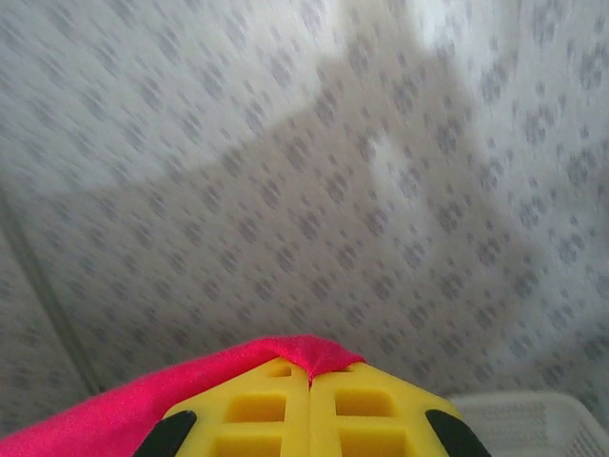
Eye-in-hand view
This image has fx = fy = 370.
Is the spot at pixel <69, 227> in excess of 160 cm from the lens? No
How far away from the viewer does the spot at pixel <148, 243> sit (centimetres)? The spot at pixel <148, 243> sits about 74.7 cm away.
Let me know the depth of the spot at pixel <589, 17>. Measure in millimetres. It's 444 mm away.
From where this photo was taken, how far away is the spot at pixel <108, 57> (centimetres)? About 59.6 cm from the camera.
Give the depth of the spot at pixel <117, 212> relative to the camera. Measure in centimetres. Roughly 73.1 cm.
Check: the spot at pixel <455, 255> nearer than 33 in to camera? Yes
